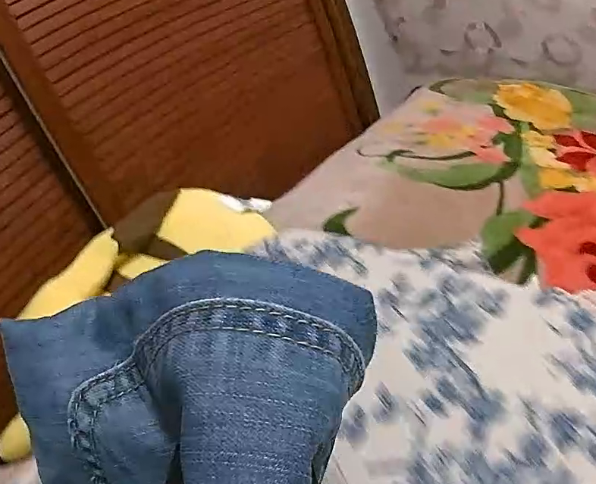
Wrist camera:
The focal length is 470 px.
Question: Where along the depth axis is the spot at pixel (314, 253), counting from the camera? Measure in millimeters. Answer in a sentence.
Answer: Looking through the camera, the spot at pixel (314, 253) is about 276 millimeters away.

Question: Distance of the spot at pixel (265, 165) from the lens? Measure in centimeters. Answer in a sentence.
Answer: The camera sees the spot at pixel (265, 165) at a depth of 93.7 centimeters.

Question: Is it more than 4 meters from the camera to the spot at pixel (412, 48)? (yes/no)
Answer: No

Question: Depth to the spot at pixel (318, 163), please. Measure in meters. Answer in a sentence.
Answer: From the viewpoint of this photo, the spot at pixel (318, 163) is 1.068 meters away.

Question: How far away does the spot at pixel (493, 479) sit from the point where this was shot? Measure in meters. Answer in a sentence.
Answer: Seen from the camera, the spot at pixel (493, 479) lies at a depth of 0.142 meters.

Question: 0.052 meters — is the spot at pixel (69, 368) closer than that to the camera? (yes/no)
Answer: No

